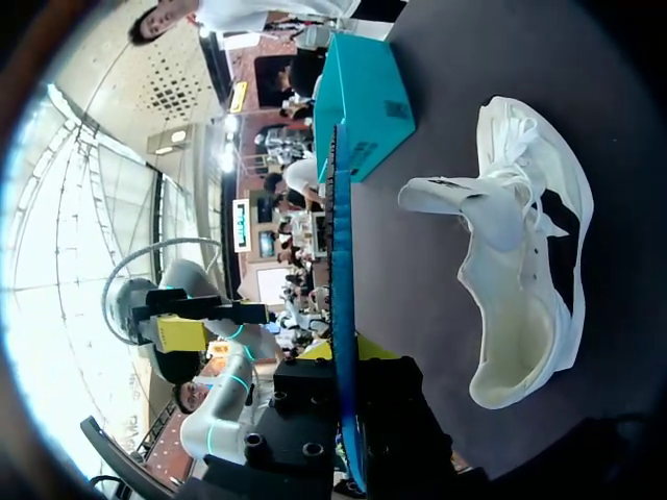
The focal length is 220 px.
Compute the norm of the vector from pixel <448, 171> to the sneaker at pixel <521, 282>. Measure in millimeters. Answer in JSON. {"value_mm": 253}
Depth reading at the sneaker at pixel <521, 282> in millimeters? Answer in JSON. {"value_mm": 102}
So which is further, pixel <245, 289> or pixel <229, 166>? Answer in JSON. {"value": "pixel <245, 289>"}
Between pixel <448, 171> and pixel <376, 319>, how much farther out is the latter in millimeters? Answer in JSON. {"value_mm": 372}
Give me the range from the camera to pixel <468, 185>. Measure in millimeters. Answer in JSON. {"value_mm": 103}
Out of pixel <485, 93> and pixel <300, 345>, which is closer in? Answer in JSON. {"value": "pixel <485, 93>"}
